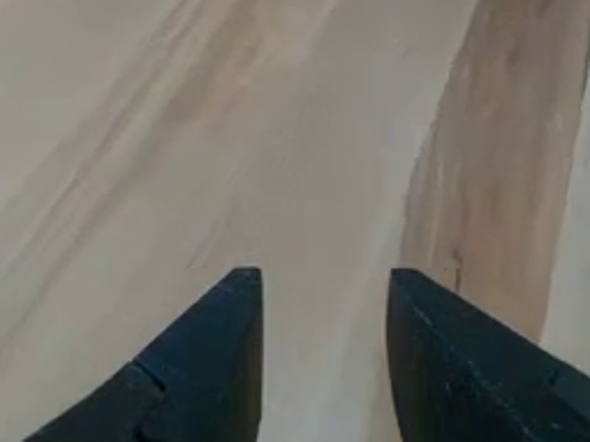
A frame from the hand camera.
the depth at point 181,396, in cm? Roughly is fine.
7 centimeters
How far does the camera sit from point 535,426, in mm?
65 millimeters
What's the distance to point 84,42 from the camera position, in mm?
218 millimeters
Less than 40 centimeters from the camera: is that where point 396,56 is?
yes
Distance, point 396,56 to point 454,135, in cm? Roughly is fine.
4 centimeters
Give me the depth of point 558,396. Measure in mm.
70 millimeters
